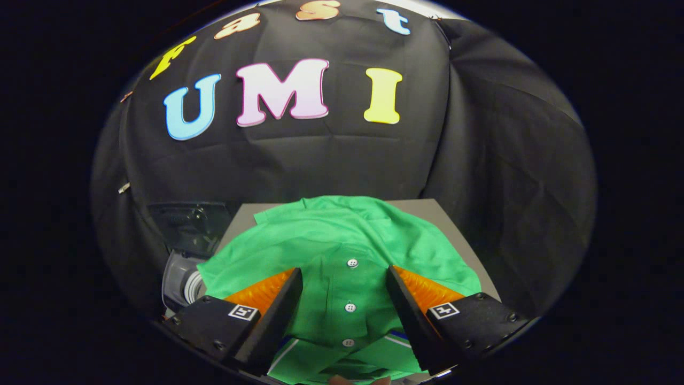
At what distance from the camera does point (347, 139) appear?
~664 mm.
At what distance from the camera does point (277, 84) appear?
~469 mm.
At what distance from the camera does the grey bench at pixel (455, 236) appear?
~226 mm.
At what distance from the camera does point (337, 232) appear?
~201 mm.
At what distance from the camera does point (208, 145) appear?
~518 mm.
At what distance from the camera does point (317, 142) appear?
~646 mm.
